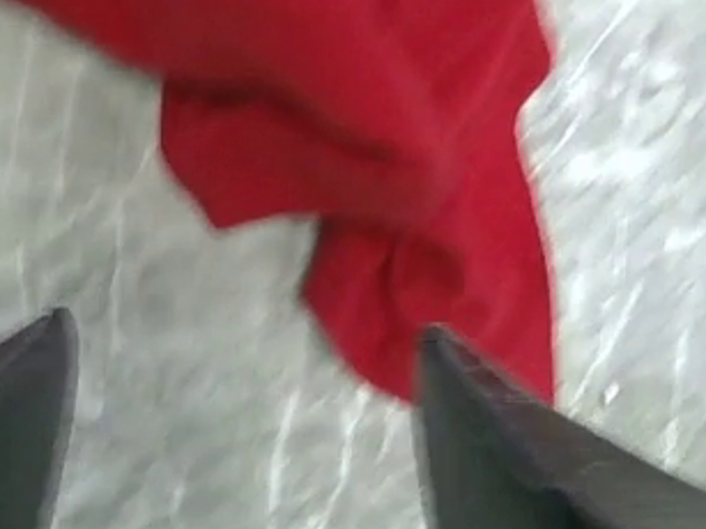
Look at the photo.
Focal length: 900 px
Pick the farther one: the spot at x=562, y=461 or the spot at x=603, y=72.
The spot at x=603, y=72 is more distant.
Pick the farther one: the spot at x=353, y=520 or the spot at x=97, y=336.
The spot at x=353, y=520 is more distant.
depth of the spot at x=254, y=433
31.1 cm from the camera.
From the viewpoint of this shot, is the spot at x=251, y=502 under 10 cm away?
No
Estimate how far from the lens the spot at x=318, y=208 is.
About 27.8 cm from the camera.
